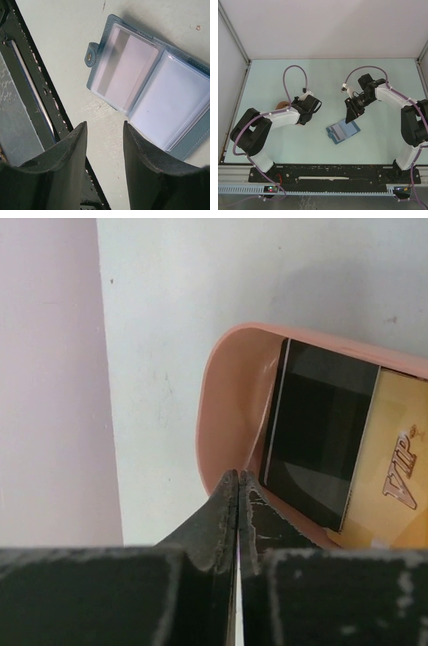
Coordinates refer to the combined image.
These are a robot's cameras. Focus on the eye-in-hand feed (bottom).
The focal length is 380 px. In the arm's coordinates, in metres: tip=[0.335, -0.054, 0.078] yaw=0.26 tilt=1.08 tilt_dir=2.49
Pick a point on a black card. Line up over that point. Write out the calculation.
Black card: pixel (314, 441)
Where the gripper would land: (319, 463)
Error right in the image: about -0.003 m
Error up in the image: about 0.010 m
Image right, in the arm's axes = (cos(yaw), sin(yaw)) = (cos(0.26), sin(0.26)) = (0.966, 0.257)
Image up, in the arm's axes = (-sin(yaw), cos(yaw)) = (-0.257, 0.966)
Move = error right * image right + error up * image up = -0.003 * (0.966, 0.257) + 0.010 * (-0.257, 0.966) = (-0.005, 0.009) m
New position = tip + move = (0.335, -0.054) + (-0.005, 0.009) = (0.330, -0.045) m
Length of the move = sqrt((-0.005)^2 + 0.009^2) = 0.010 m
Lined up before the move (within 0.02 m)? 0.010 < 0.02, so yes
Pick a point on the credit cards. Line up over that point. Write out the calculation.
Credit cards: pixel (399, 458)
Where the gripper would land: (319, 463)
Error right in the image: about 0.037 m
Error up in the image: about 0.007 m
Image right, in the arm's axes = (cos(yaw), sin(yaw)) = (cos(0.26), sin(0.26)) = (0.966, 0.257)
Image up, in the arm's axes = (-sin(yaw), cos(yaw)) = (-0.257, 0.966)
Move = error right * image right + error up * image up = 0.037 * (0.966, 0.257) + 0.007 * (-0.257, 0.966) = (0.034, 0.016) m
New position = tip + move = (0.335, -0.054) + (0.034, 0.016) = (0.369, -0.038) m
Length of the move = sqrt(0.034^2 + 0.016^2) = 0.038 m
Lined up before the move (within 0.02 m)? 0.038 >= 0.02, so no
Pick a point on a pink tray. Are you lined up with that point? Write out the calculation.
Pink tray: pixel (220, 409)
Where the gripper would land: (319, 463)
Error right in the image: about -0.047 m
Error up in the image: about 0.024 m
Image right, in the arm's axes = (cos(yaw), sin(yaw)) = (cos(0.26), sin(0.26)) = (0.966, 0.257)
Image up, in the arm's axes = (-sin(yaw), cos(yaw)) = (-0.257, 0.966)
Move = error right * image right + error up * image up = -0.047 * (0.966, 0.257) + 0.024 * (-0.257, 0.966) = (-0.052, 0.011) m
New position = tip + move = (0.335, -0.054) + (-0.052, 0.011) = (0.283, -0.043) m
Length of the move = sqrt((-0.052)^2 + 0.011^2) = 0.053 m
Lined up (within 0.02 m)? 0.053 >= 0.02, so no
